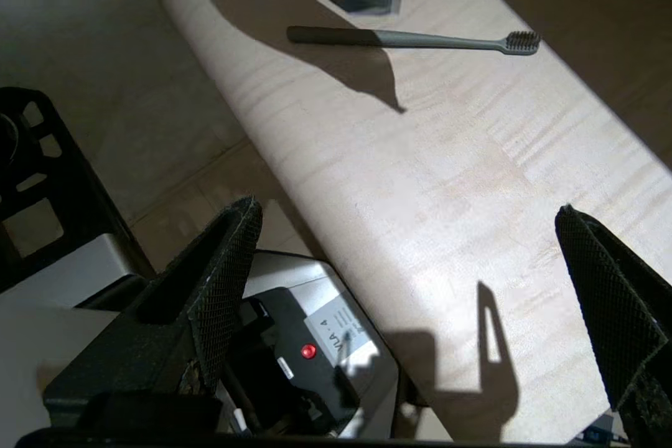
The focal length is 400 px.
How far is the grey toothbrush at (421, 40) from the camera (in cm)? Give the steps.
Real size ≈ 18.0 cm
Edge pixels: (287, 37), (538, 43)
Apparent size = √((538 − 287)² + (43 − 37)²) = 251 px
Distance = focal length × real size ÷ apparent size = 400 × 18.0 ÷ 251 = 28.7 cm
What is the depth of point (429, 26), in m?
0.295
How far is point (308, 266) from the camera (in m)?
0.782
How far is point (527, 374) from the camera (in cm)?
23.1
